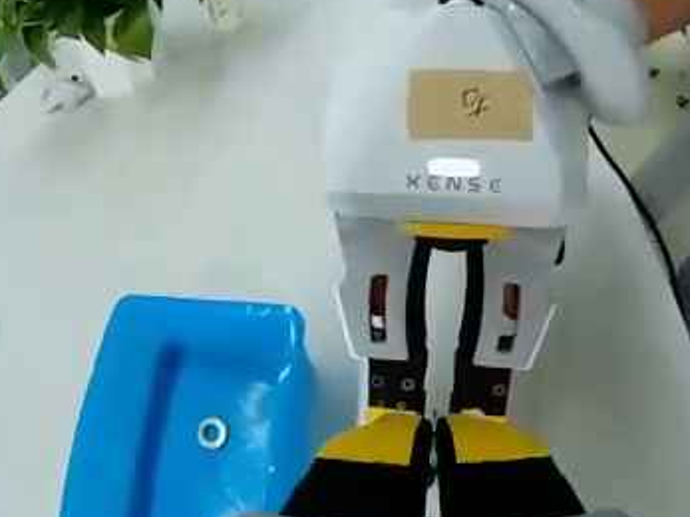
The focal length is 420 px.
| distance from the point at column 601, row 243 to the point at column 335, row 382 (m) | 0.21 |
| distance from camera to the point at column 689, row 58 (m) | 1.81 |
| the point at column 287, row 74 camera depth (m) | 0.49 |
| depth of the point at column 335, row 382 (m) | 0.24 |
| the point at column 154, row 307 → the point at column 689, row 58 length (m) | 3.07 |
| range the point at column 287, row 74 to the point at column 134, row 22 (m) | 0.22 |
